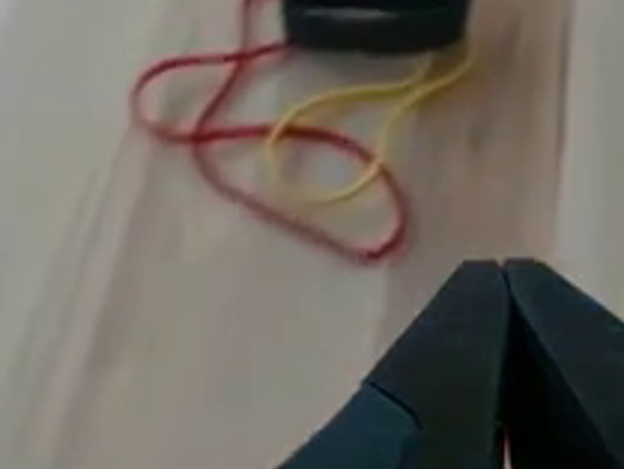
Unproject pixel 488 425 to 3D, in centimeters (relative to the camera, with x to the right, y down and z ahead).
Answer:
(1.2, 1.3, 6.8)

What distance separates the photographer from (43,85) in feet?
0.972

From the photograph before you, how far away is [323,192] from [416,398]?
0.203 metres

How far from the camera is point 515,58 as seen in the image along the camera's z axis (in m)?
0.297

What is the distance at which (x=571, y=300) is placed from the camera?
9.2 cm

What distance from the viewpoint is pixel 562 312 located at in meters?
0.089

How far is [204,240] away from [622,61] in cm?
14.1

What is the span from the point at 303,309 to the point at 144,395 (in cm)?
4.4

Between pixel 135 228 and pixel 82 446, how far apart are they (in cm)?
6.0

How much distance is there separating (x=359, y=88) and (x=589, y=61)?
74mm

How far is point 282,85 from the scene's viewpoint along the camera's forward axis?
29.4 cm

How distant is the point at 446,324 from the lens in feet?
0.287

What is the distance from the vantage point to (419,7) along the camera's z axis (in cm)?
28.0

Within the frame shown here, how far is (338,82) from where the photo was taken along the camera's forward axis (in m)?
0.294

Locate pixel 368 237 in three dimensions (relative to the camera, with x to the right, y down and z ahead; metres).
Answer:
(0.016, 0.000, 0.266)

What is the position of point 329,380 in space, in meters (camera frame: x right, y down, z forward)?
(0.005, 0.036, 0.246)

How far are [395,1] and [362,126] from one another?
38mm

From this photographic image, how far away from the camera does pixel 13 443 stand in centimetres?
24.2
